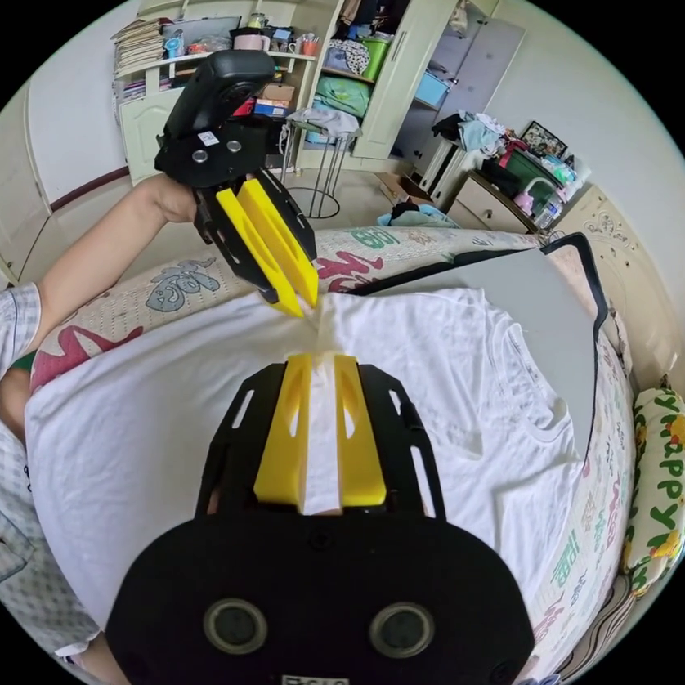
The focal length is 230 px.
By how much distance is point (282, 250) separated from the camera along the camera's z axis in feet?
0.521

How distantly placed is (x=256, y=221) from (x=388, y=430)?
0.526 feet

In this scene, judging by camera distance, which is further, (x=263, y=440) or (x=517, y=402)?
(x=517, y=402)

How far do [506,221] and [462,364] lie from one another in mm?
1595

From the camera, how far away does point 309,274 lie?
0.173m

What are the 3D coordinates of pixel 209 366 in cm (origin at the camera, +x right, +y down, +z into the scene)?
(-11.8, 2.0, 18.2)

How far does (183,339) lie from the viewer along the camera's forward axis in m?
0.187

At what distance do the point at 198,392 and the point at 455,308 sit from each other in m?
0.331

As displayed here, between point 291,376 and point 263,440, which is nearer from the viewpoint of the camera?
point 263,440

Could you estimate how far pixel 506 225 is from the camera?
1.234m

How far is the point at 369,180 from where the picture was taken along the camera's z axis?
1899 millimetres

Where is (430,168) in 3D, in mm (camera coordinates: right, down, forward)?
(766, -1475, 1588)

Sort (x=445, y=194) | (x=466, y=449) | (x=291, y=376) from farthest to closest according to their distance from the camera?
1. (x=445, y=194)
2. (x=466, y=449)
3. (x=291, y=376)

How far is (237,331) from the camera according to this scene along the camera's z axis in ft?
0.684

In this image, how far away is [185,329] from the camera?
0.193m

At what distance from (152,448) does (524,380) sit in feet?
1.583

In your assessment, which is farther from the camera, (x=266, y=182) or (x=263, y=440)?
(x=266, y=182)

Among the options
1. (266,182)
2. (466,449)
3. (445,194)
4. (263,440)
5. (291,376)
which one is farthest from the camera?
(445,194)

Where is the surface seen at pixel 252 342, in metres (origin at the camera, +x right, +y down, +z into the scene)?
(-0.085, -0.001, 0.208)

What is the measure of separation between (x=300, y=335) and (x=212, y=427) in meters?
0.118

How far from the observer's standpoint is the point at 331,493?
16.0 cm

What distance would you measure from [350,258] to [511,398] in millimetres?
316

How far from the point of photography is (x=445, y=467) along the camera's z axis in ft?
0.657
